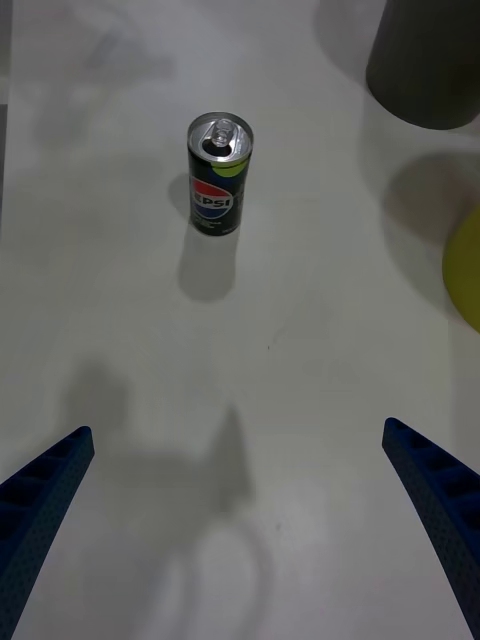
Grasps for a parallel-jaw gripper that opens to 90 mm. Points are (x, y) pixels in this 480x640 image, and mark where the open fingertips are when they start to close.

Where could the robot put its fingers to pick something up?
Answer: [[174, 159], [260, 170]]

